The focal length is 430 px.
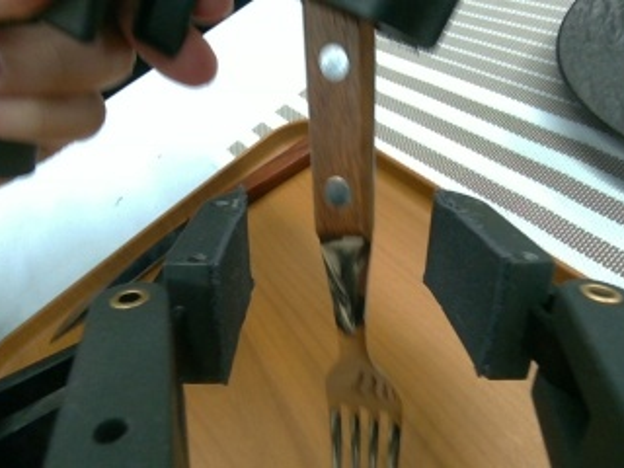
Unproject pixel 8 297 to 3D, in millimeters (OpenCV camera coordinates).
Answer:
(-205, 43, 283)

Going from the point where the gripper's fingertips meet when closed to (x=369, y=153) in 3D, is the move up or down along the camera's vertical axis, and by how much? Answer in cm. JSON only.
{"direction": "up", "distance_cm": 2.4}

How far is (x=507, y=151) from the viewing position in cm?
22.9

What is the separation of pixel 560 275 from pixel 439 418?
76mm

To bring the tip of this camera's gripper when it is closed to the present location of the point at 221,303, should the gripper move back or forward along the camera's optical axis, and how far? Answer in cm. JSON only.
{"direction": "back", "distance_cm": 3.3}

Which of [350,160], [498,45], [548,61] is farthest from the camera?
[498,45]

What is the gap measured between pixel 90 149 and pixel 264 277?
234mm

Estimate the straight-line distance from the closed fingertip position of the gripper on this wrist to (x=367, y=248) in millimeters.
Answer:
15

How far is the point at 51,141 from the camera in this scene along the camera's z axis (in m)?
0.144

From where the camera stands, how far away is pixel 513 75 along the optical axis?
0.859 ft

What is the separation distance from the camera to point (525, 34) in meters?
0.281

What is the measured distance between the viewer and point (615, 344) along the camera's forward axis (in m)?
0.060

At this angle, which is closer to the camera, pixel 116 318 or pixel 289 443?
pixel 116 318

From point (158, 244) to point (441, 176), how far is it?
0.170 m

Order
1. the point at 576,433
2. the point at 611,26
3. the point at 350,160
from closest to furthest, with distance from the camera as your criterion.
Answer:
the point at 576,433
the point at 350,160
the point at 611,26

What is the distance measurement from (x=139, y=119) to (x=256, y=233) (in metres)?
0.193

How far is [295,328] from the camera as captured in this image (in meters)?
0.202

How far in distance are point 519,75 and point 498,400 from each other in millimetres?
199

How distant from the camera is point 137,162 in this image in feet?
1.075

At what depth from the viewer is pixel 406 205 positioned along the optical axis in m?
0.223

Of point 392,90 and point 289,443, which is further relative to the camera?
point 392,90

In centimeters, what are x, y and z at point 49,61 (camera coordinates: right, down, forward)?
(-7.7, -5.1, 12.3)

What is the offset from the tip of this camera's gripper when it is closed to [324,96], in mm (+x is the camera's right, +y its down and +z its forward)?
(-5, -35, -25)

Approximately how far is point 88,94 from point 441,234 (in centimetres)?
12.2

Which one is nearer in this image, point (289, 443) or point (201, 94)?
point (289, 443)

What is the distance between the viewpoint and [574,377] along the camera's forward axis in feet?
0.222

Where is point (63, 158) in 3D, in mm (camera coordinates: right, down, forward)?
(-216, -65, 364)
